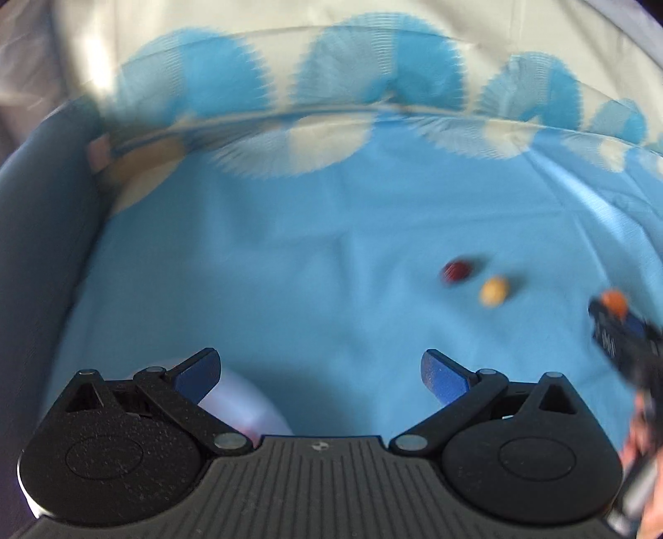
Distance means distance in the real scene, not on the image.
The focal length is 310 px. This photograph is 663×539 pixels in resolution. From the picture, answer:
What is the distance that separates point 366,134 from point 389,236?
18.2cm

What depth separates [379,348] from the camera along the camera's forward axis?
9.91 inches

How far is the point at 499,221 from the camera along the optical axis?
31.4cm

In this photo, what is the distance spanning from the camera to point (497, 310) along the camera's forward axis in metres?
0.257

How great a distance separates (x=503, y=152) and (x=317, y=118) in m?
0.284

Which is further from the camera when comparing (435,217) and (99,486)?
(435,217)

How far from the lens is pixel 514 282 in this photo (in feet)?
0.890

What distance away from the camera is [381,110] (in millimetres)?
403

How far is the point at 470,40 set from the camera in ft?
1.055

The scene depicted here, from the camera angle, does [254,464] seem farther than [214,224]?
No

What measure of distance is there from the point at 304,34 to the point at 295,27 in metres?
0.017

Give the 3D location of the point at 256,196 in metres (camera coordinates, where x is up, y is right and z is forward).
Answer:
(0.096, -0.081, 0.358)

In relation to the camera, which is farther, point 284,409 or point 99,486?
point 284,409

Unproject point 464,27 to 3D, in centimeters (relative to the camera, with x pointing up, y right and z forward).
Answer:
(36.7, 20.8, 30.8)

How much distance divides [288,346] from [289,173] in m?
0.226

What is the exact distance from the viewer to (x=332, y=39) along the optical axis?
32.8cm

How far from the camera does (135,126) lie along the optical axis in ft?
1.220

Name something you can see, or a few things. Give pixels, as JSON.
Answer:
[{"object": "orange fruit", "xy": [614, 302]}]
